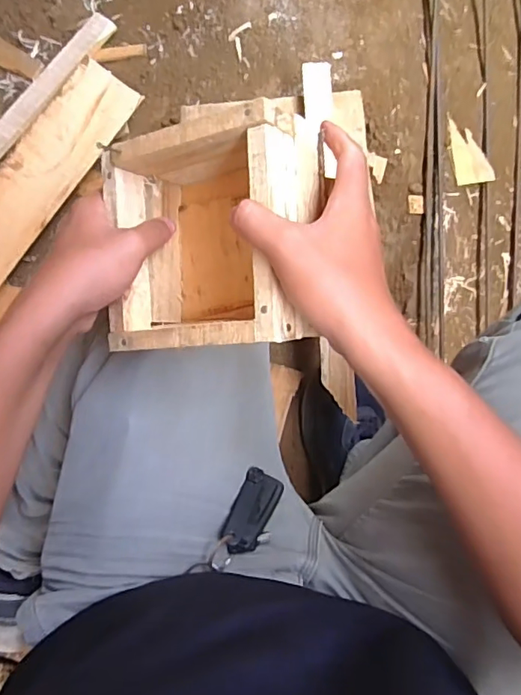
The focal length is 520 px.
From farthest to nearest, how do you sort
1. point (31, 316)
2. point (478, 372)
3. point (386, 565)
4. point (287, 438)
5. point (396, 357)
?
point (287, 438) > point (386, 565) > point (478, 372) > point (31, 316) > point (396, 357)

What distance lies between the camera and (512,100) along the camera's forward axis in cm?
78.5

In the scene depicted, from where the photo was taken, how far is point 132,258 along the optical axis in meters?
0.37

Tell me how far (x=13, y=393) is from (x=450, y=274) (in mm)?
639

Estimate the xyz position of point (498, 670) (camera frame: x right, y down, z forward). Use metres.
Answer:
(0.167, 0.225, 0.376)

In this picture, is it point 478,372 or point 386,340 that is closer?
point 386,340

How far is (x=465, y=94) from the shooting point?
76.3 centimetres

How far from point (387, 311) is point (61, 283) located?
209 mm

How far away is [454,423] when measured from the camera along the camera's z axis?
11.43 inches

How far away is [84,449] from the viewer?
0.45 meters

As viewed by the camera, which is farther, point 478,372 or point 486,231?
point 486,231

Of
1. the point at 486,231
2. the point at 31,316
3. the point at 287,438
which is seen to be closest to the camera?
the point at 31,316

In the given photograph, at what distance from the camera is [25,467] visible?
1.881 feet

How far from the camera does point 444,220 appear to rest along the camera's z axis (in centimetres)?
75.9

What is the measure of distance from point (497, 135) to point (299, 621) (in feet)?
2.50

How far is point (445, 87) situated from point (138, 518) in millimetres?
731

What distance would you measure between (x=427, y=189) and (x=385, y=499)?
1.650ft

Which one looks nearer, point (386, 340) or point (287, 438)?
point (386, 340)

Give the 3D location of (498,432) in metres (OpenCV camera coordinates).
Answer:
(0.134, 0.047, 0.292)

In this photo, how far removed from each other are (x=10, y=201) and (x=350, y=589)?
0.64 meters

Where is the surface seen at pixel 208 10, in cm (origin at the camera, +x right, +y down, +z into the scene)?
(-7.7, -49.6, 73.5)

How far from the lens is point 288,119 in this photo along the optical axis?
1.103ft

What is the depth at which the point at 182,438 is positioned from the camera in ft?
1.45
